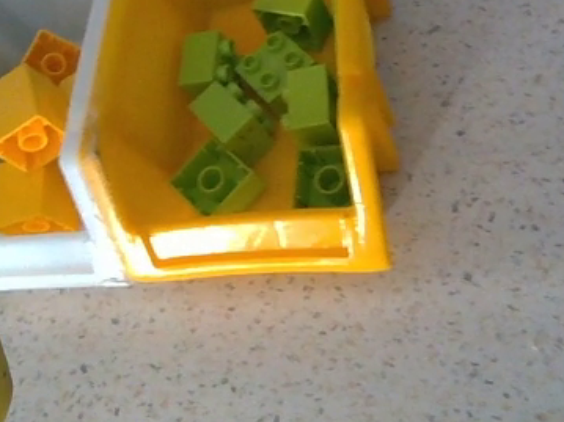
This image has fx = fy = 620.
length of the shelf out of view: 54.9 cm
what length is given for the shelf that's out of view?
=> the shelf's length is given as 54.9 cm.
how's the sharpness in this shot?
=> it's a bit soft and grainy, but the main shapes are still easy to make out.
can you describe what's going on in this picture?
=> a yellow bin holding several green toy blocks sits on a pale speckled surface. to its left is part of a whitish bin with yellow-orange blocks in it. the rest of the surface is mostly clear.
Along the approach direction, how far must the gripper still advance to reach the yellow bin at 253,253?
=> 14cm or so.
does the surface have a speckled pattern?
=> yes, it's speckled.
